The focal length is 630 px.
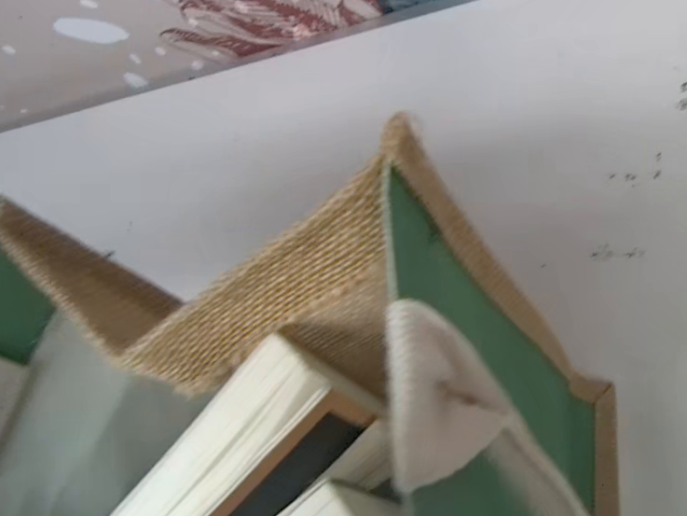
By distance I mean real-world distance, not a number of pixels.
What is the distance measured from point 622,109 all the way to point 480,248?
0.856 feet

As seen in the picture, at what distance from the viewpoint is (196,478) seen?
184 millimetres

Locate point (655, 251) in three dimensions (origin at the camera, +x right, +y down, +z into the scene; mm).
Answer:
(190, -4, 351)

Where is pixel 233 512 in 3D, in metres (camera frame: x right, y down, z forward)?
(-0.027, 0.064, 0.179)

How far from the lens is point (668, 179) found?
0.366 m

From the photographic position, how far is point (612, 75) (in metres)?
0.421

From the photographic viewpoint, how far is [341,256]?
0.179m

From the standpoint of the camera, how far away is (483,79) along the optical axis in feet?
1.573

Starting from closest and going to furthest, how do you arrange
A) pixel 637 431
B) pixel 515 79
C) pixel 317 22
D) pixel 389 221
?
pixel 389 221
pixel 637 431
pixel 515 79
pixel 317 22

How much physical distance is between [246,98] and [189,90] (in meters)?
0.075

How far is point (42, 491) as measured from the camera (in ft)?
0.806

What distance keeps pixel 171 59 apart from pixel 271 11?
129mm

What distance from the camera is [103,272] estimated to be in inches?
9.53

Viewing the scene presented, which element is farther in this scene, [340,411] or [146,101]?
[146,101]

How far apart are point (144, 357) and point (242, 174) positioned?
1.275ft

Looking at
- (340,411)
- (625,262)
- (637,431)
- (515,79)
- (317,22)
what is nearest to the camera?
(340,411)

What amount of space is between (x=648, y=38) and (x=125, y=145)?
482 mm

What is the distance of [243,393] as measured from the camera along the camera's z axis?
0.616ft

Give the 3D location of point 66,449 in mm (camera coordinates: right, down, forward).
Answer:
(-94, 64, 250)

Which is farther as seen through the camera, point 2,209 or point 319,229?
point 2,209

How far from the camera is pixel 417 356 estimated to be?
134mm

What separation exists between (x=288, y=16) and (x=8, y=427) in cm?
47.8

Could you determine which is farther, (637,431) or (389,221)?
(637,431)
